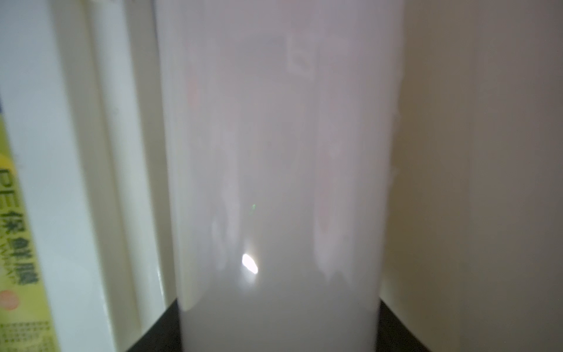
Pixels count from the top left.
The spot at (341, 307) — depth (cm)? Answer: 6.3cm.
The spot at (109, 57) — depth (cm)? Answer: 7.5cm.
The spot at (91, 86) — depth (cm)? Answer: 7.4cm.
The spot at (110, 177) — depth (cm)? Answer: 8.1cm.
The spot at (73, 253) — depth (cm)? Answer: 7.6cm.
The spot at (88, 84) — depth (cm)? Answer: 7.4cm.
Compute the depth of the spot at (71, 251) in camera coordinates. Give it in cm. Answer: 7.5cm.
How far does the spot at (91, 86) sit from the spot at (88, 84) (cm)? Answer: 0.1cm.
